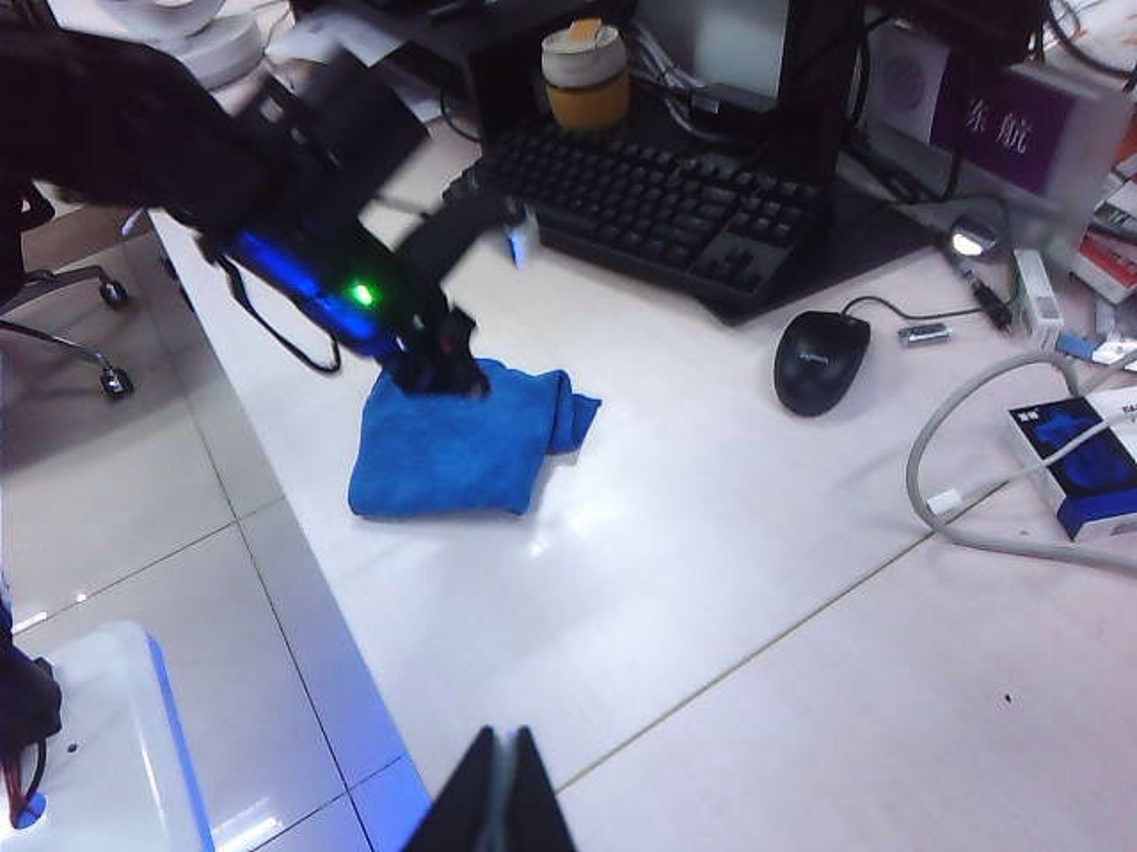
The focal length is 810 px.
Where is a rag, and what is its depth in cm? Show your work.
Position in the image: (468, 442)
Edge pixels: (359, 441), (585, 434)
Apparent span = sqrt((585 - 359)^2 + (441 - 434)^2) = 226 px
Real span ≈ 17.0 cm
Distance = focal length * real span / apparent span = 810 * 17.0 / 226 = 60.9 cm
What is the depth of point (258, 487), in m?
1.567
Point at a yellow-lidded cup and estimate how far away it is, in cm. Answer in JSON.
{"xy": [587, 73], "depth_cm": 80.8}
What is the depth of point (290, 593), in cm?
139.2
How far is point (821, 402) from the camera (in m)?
0.590
